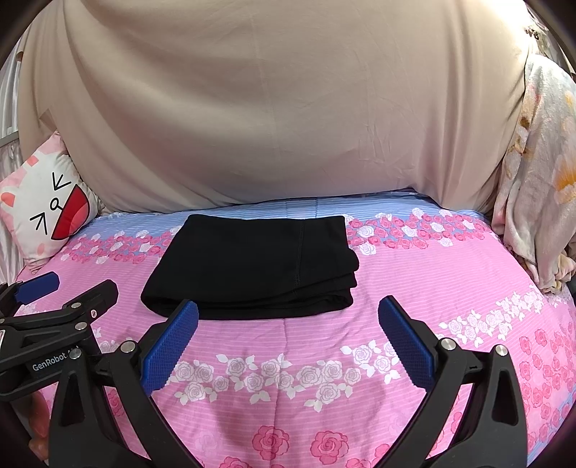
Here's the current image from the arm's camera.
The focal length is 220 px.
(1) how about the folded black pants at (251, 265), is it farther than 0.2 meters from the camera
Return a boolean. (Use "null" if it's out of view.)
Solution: true
